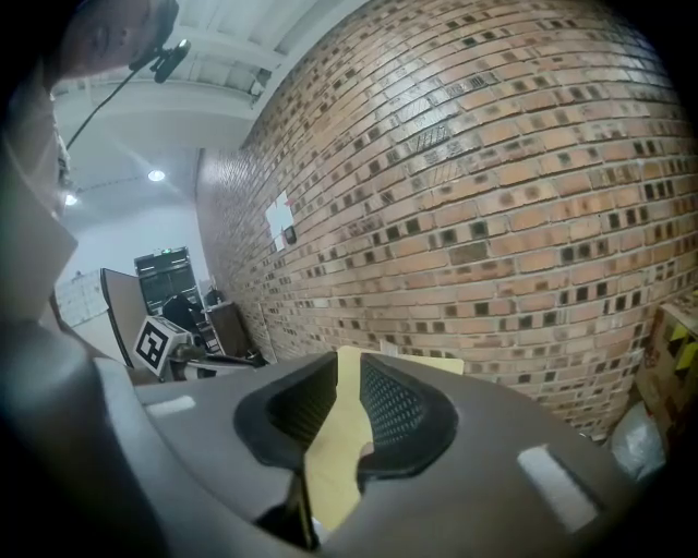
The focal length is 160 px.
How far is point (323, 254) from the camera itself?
0.802 m

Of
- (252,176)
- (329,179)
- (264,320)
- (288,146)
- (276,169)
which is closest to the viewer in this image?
(329,179)

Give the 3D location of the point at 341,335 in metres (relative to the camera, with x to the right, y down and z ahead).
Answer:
(-0.043, 0.345, 0.876)

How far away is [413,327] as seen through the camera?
0.596 m

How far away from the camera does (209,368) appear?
168 mm

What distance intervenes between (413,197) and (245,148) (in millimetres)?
1529

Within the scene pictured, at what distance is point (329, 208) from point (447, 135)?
0.523 metres

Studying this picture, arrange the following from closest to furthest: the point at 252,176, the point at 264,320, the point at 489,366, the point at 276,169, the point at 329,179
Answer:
the point at 489,366
the point at 329,179
the point at 276,169
the point at 252,176
the point at 264,320

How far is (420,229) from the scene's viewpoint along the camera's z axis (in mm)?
495

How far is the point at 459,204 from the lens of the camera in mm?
402

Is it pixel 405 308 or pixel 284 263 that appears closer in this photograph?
pixel 405 308

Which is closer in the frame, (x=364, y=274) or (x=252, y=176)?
(x=364, y=274)

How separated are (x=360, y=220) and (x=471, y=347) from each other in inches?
24.42

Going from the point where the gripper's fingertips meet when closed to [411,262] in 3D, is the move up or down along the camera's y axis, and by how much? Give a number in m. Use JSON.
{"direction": "up", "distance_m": 0.090}

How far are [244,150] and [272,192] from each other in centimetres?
71.3

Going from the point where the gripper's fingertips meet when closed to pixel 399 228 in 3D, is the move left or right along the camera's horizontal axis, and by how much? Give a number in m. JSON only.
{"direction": "right", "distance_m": 0.177}

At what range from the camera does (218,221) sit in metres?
2.091

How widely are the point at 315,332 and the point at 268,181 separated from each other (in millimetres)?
1064

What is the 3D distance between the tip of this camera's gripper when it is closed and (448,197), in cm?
50.8

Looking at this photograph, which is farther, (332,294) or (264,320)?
(264,320)

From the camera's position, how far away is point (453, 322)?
495 mm

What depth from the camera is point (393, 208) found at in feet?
1.744

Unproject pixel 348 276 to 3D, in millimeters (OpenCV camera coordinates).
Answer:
(-6, 15, 735)

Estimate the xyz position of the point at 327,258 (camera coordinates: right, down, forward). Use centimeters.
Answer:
(-10.6, -6.9, 78.8)

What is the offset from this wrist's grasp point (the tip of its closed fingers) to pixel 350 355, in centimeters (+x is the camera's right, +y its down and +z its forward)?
(1.2, 35.9, 65.8)

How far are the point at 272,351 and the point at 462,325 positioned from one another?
6.864 ft

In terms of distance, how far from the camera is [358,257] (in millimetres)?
676
